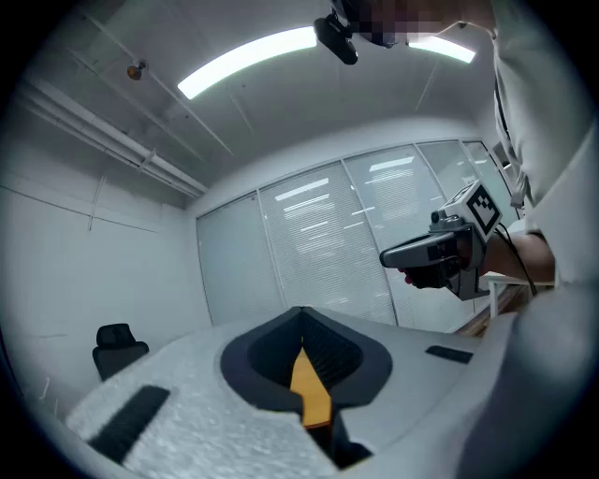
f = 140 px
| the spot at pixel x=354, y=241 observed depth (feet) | 4 |
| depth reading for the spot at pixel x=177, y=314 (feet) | 4 |
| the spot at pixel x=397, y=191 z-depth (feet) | 4 |
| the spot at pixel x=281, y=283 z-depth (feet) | 5 |
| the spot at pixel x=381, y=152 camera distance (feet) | 5 |
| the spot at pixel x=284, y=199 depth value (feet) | 5 |
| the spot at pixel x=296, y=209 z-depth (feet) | 5 |
